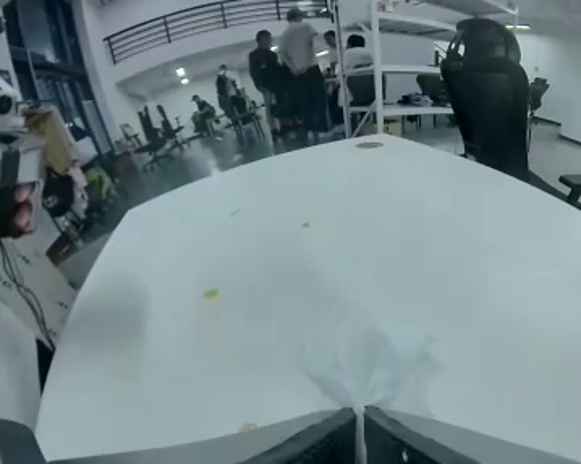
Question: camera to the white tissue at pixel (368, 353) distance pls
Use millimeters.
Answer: 116 mm

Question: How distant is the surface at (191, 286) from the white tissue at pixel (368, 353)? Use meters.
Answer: 0.167 m

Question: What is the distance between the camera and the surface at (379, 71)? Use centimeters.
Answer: 176.1 cm

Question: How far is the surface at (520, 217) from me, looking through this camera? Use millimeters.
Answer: 187 mm

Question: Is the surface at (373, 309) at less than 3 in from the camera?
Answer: nope

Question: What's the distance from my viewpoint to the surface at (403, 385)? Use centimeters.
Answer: 9.8 cm

